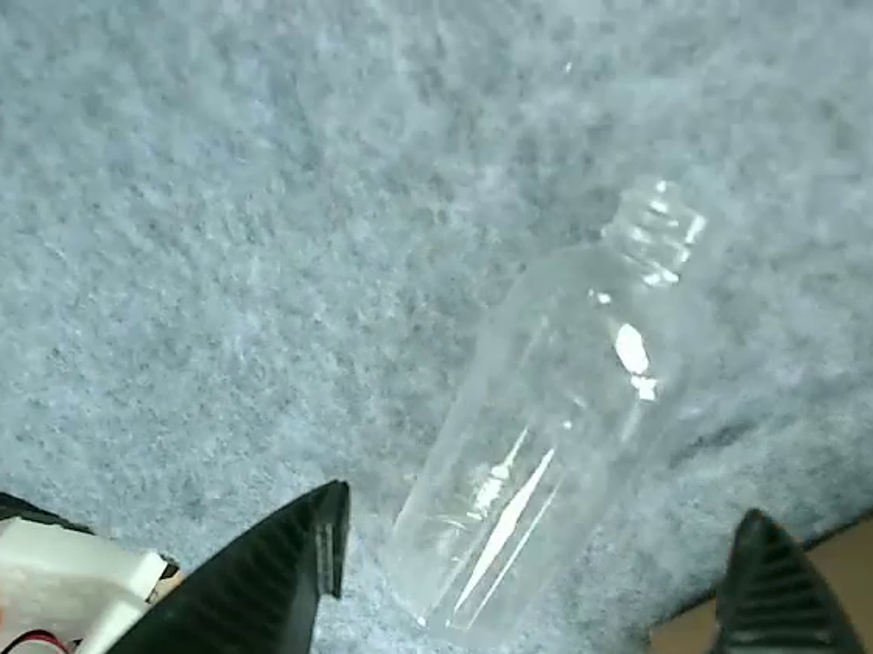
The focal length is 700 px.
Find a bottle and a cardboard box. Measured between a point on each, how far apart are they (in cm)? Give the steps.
Bottle: pixel (556, 421), depth ≈ 17.8 cm
Cardboard box: pixel (850, 559), depth ≈ 17.3 cm
Gap in the image plane ≈ 7.9 cm
Depth gap = 17.8 − 17.3 = 0.5 cm
Distance = √(gap in the image plane² + depth gap²) = √(7.9² + 0.5²) = 7.9 cm
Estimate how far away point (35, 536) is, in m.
0.225
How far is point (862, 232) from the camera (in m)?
0.144
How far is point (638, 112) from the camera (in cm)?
13.9
